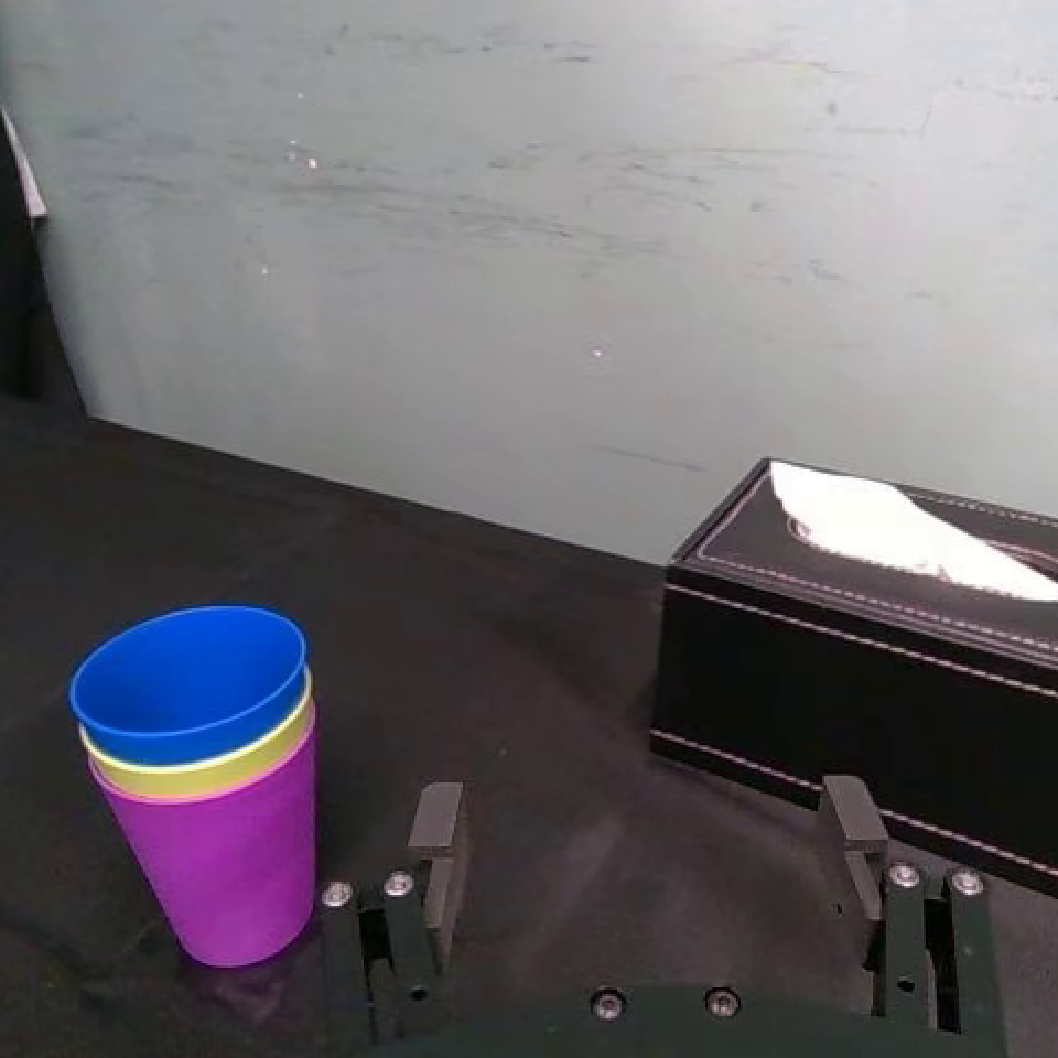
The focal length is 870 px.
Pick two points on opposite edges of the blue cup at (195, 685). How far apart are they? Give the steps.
Physical span ~ 6.2 cm
Edges: (71, 685), (305, 685)
Apparent span = 305 - 71 = 234 px
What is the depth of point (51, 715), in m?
0.384
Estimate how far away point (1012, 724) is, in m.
0.294
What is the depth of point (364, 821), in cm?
33.7
